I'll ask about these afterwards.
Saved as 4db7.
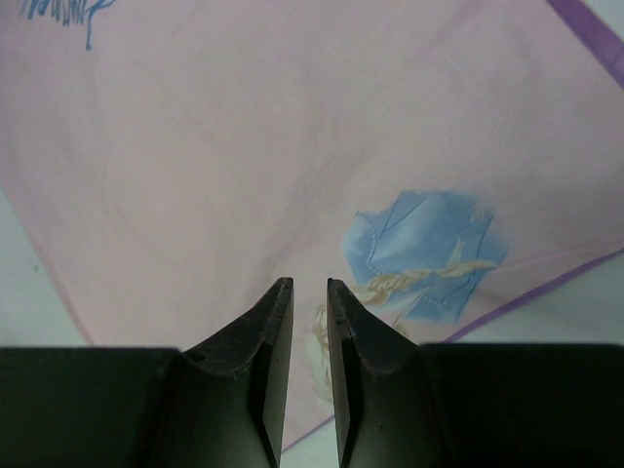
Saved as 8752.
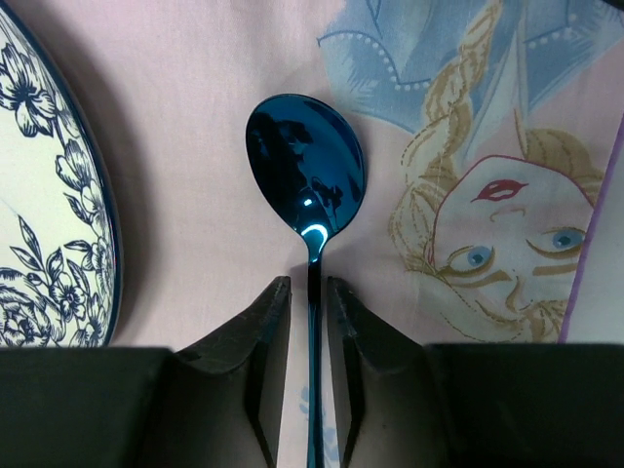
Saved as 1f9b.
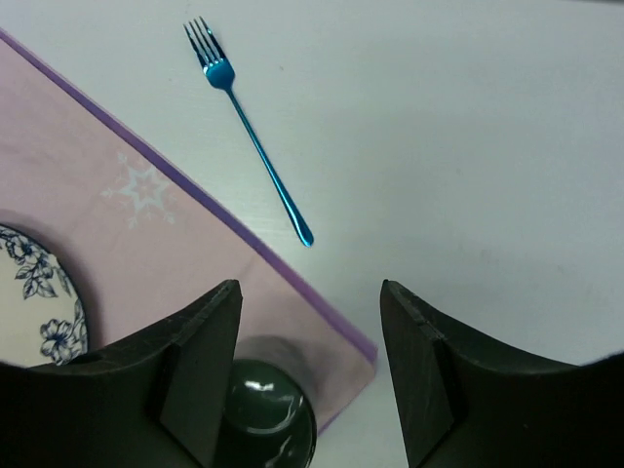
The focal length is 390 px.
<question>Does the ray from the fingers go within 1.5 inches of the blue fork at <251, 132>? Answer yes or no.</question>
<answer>No</answer>
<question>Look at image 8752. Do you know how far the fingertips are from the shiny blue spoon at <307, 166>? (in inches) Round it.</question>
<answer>2</answer>
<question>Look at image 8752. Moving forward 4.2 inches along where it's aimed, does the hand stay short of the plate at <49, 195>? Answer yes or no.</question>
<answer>No</answer>
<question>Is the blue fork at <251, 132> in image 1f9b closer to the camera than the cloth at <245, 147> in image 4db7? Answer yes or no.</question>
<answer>No</answer>
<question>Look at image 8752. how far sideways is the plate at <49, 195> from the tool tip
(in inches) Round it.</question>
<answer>left: 5</answer>
